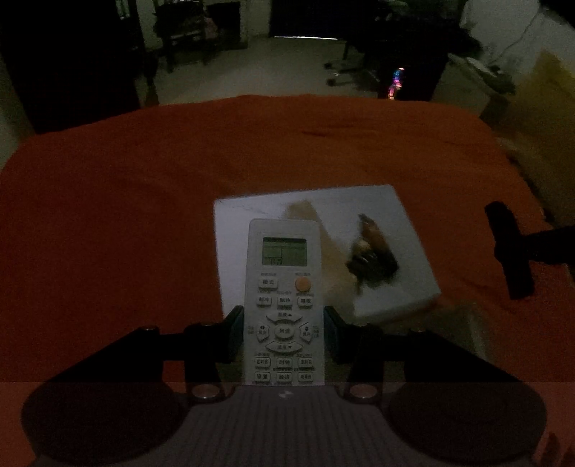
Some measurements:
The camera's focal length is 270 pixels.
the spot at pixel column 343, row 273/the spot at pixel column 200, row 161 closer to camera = The spot at pixel column 343, row 273
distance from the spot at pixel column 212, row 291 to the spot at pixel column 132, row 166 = 375 mm
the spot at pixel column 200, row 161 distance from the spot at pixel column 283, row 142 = 192 mm
